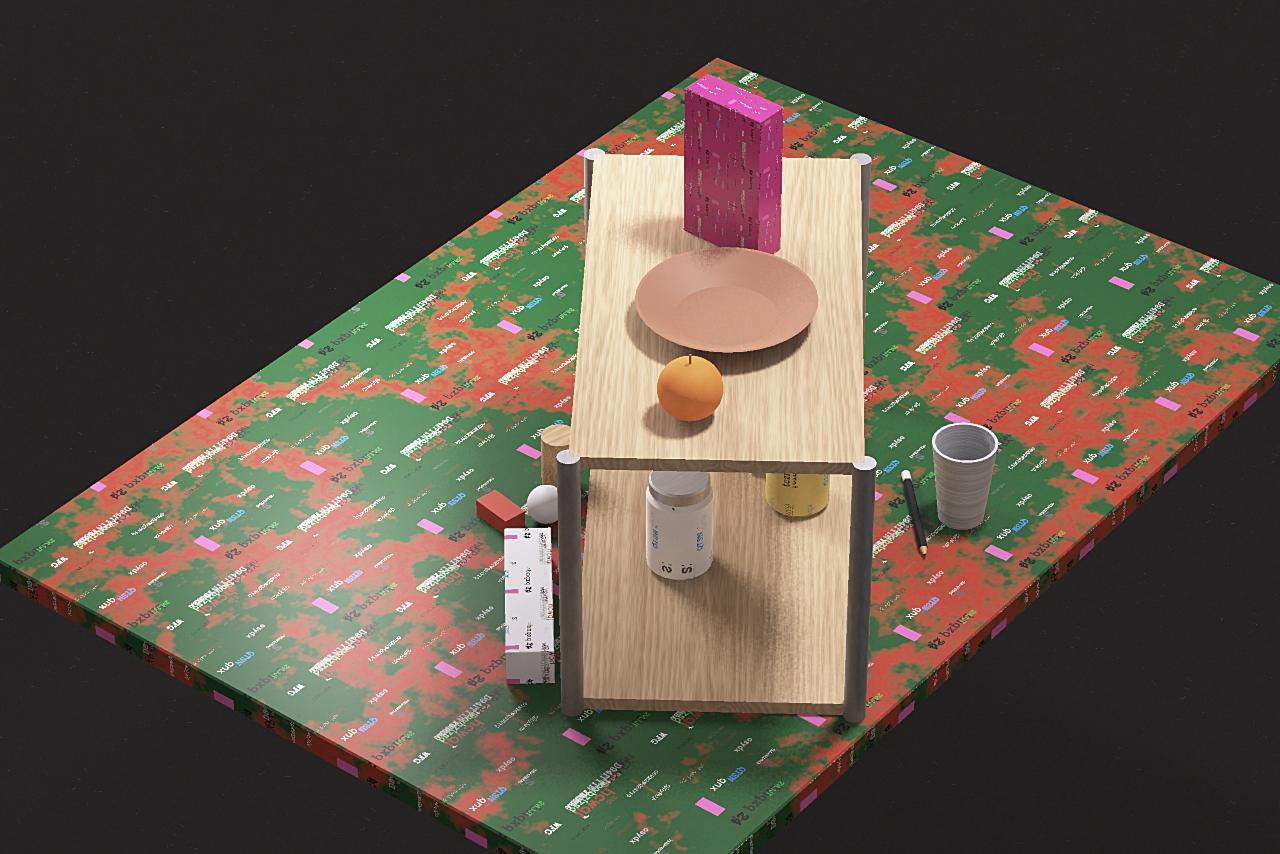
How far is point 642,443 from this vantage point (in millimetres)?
3645

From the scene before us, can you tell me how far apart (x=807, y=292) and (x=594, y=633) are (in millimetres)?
398

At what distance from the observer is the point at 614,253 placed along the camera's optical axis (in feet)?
12.774

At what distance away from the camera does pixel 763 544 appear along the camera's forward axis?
399.2 centimetres

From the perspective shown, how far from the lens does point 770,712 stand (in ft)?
12.486

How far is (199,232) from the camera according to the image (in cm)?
610.4

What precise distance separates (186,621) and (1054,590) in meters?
1.797

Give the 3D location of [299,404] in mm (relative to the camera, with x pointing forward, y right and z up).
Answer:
(4208, -362, 24)

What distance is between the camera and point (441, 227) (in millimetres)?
6114

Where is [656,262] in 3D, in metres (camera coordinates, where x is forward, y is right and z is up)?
(3.881, 0.016, 0.161)

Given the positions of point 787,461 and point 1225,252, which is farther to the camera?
point 1225,252

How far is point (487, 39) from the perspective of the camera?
21.519 feet

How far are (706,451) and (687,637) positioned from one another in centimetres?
30.3

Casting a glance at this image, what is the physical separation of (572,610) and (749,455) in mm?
239

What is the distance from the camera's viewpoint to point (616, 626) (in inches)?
153.13

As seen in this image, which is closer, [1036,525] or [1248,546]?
[1036,525]

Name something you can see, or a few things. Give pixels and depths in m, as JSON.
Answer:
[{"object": "pencil", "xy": [914, 512], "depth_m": 4.042}, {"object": "ball", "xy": [543, 504], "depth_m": 4.016}]

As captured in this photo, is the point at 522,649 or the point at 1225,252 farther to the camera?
the point at 1225,252
